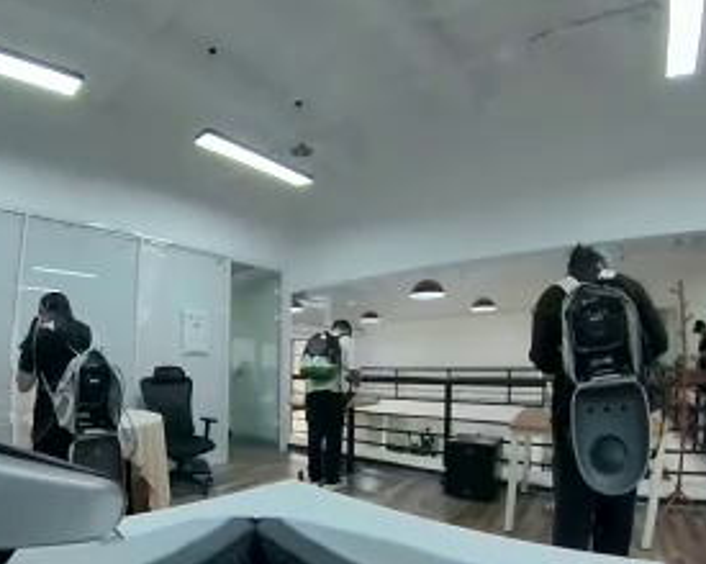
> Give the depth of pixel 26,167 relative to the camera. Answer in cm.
250.2
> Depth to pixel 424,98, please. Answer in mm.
3557
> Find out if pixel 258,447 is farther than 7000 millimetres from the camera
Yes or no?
no
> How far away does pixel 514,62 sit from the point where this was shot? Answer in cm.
312.0
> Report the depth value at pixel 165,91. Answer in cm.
301.8
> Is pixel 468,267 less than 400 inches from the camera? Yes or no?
yes
